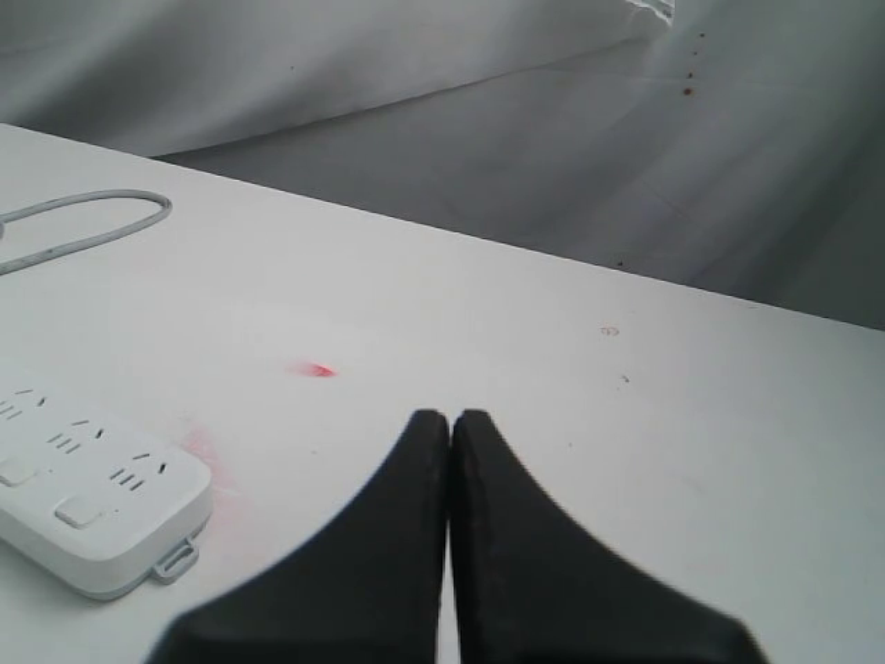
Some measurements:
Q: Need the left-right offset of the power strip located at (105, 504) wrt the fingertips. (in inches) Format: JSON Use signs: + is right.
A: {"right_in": -5.4}
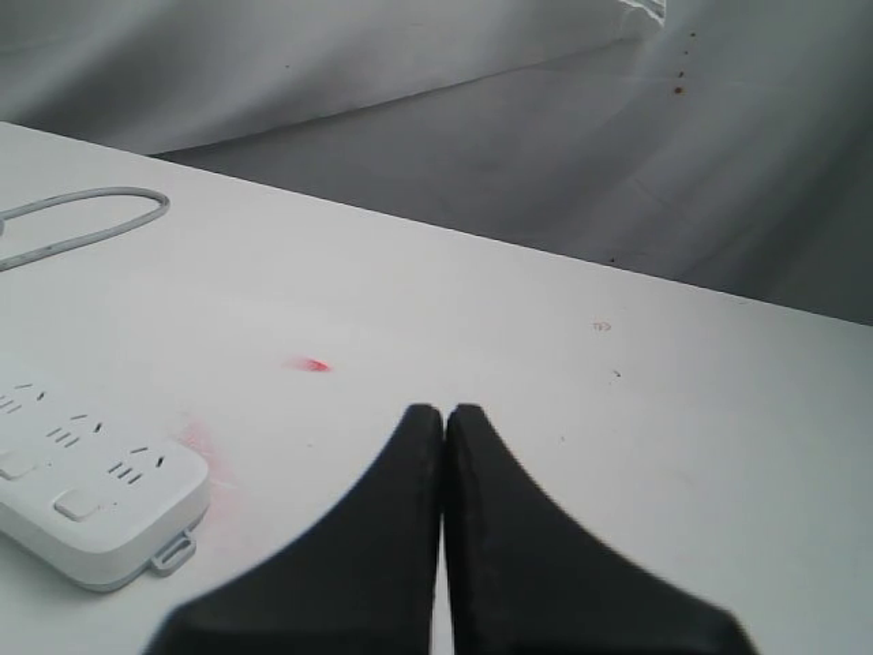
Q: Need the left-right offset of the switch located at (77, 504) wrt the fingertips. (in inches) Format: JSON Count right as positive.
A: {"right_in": -5.7}
